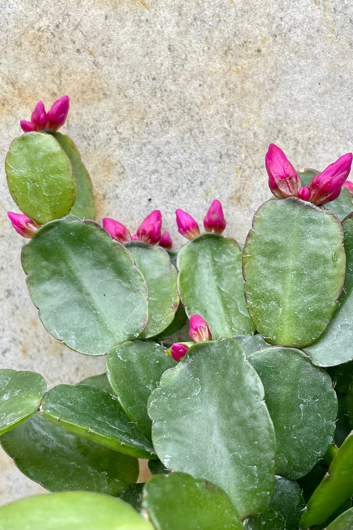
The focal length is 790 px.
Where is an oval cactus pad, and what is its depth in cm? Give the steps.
Pixel: (293, 271)
Edge pixels: (289, 346), (296, 199)
Span in pixels = √((296 − 289)² + (346 − 199)²) = 147 px
True span ≈ 4.5 cm
Distance from the camera = focal length × true span / span in pixels = 790 × 4.5 / 147 = 24.2 cm
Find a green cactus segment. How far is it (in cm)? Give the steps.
Pixel: (217, 423)
Edge pixels: (189, 351), (254, 513)
Span in pixels = √((254 − 189)² + (513 − 351)²) = 175 px
True span ≈ 5.0 cm
Distance from the camera = focal length × true span / span in pixels = 790 × 5.0 / 175 = 22.6 cm
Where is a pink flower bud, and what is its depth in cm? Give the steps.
Pixel: (281, 174)
Edge pixels: (270, 143), (289, 196)
Span in pixels = √((289 − 270)² + (196 − 143)²) = 56 px
True span ≈ 1.7 cm
Distance from the camera = focal length × true span / span in pixels = 790 × 1.7 / 56 = 24.0 cm
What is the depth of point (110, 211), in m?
0.31
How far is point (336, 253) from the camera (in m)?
0.24
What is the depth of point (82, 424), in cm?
23.3
